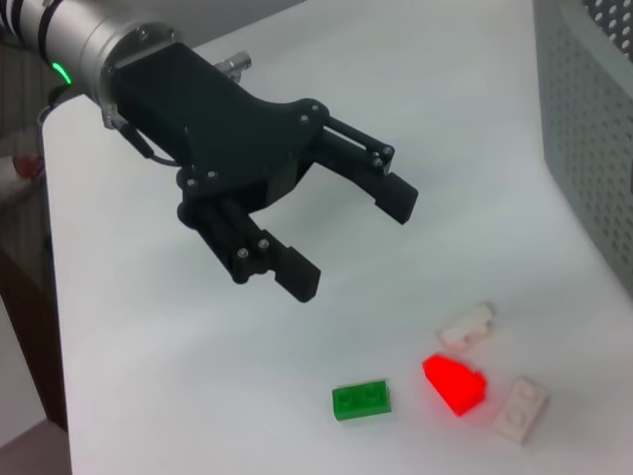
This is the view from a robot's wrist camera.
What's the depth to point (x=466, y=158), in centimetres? 50.5 cm
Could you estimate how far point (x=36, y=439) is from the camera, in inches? 28.4 in
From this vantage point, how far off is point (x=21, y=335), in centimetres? 82.2 cm
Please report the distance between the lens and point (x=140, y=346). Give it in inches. 18.9 in
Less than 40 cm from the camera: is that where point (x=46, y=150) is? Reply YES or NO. NO
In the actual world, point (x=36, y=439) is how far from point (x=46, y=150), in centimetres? 29.0 cm
